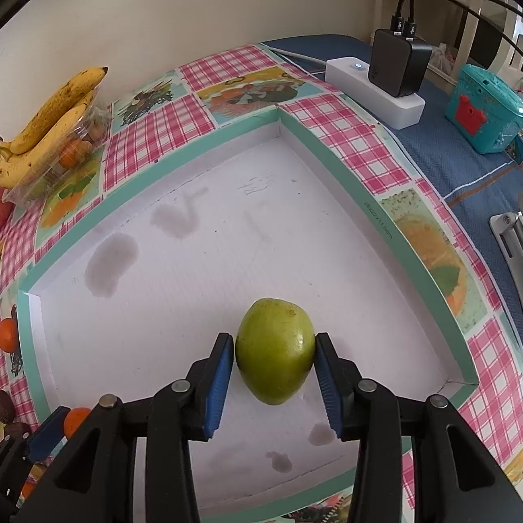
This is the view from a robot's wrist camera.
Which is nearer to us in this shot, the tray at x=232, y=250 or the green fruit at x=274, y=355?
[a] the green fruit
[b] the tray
[a] the green fruit

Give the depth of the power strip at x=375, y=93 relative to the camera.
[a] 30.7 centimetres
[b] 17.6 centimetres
[b] 17.6 centimetres

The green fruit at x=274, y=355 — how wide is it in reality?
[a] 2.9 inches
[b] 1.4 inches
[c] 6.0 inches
[b] 1.4 inches

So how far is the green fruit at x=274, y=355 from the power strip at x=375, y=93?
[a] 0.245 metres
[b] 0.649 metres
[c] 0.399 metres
[a] 0.245 metres

